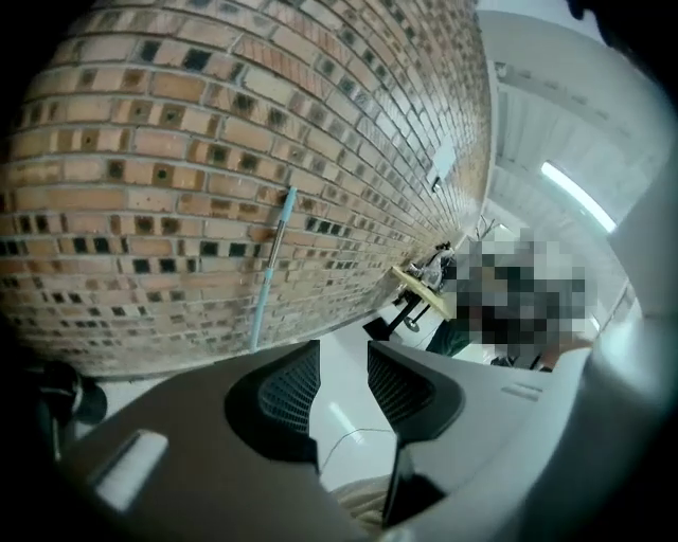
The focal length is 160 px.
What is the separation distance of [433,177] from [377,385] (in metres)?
1.122

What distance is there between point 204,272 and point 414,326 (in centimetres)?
243.3

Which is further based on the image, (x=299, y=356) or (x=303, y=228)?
(x=303, y=228)

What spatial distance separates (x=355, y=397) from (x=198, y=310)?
1.187 metres

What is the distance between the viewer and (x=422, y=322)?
2.304m

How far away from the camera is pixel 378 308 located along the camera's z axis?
6.630 feet

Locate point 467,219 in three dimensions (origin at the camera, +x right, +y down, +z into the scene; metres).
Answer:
(2.299, -0.869, 2.403)

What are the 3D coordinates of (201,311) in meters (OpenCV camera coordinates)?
(-0.503, 0.161, 0.460)

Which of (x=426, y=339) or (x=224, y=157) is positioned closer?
(x=224, y=157)

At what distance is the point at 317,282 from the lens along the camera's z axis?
2.608 ft

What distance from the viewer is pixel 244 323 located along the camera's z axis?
64.2 cm

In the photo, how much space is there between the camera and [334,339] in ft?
4.498

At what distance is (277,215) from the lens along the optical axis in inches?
17.41

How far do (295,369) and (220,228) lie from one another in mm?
439

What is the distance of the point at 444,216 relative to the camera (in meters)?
1.416

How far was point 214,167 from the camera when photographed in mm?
263

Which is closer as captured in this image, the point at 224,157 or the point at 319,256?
the point at 224,157

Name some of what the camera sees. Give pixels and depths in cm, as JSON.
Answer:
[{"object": "thin teal handle", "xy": [269, 270], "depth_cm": 49.6}]
